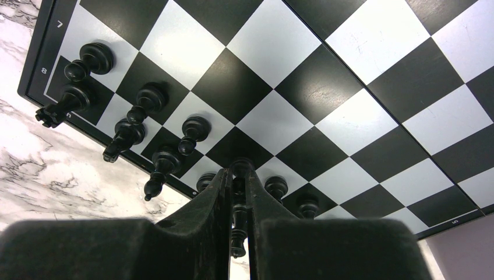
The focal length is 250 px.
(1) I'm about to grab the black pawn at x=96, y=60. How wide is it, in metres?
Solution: 0.014 metres
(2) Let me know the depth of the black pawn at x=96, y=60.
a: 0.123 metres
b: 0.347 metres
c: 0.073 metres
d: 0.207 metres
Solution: a
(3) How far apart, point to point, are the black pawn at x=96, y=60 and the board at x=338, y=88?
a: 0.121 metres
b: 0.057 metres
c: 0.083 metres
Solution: a
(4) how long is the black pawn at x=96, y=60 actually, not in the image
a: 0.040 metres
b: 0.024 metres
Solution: b
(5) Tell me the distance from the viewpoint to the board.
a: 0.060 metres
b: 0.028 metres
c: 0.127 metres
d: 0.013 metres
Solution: c
